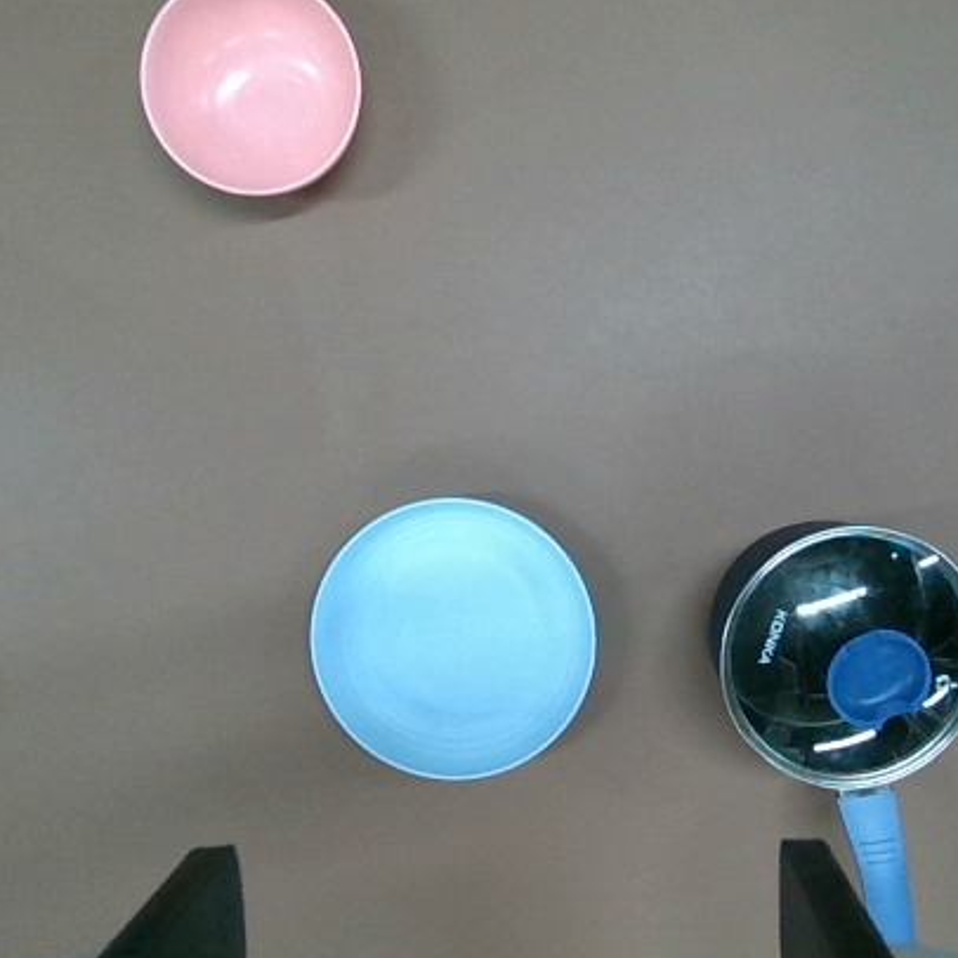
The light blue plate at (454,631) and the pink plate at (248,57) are 41.6 cm apart.
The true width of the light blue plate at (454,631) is 20.1 cm.
